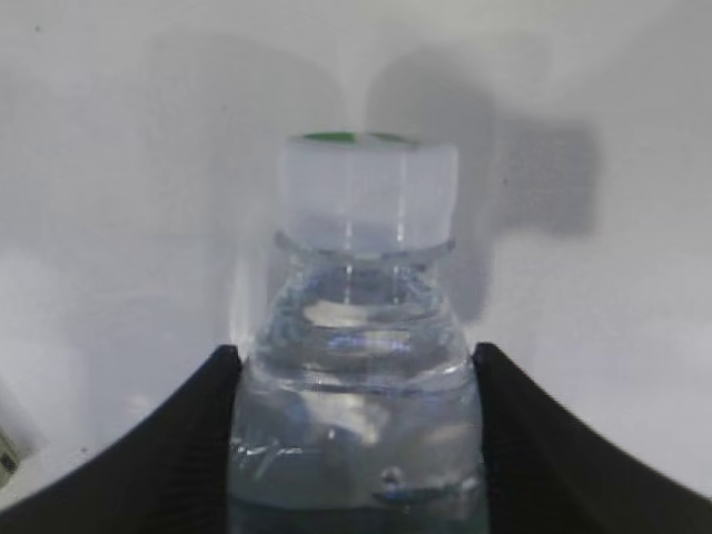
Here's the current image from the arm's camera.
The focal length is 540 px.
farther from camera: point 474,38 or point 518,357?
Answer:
point 518,357
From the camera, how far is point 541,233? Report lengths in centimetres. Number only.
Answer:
13.3
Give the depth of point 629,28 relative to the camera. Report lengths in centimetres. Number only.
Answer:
12.0
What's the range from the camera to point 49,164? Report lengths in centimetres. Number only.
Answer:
12.3
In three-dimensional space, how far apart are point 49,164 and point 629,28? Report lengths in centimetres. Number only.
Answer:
13.1
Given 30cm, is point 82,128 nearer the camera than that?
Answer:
yes
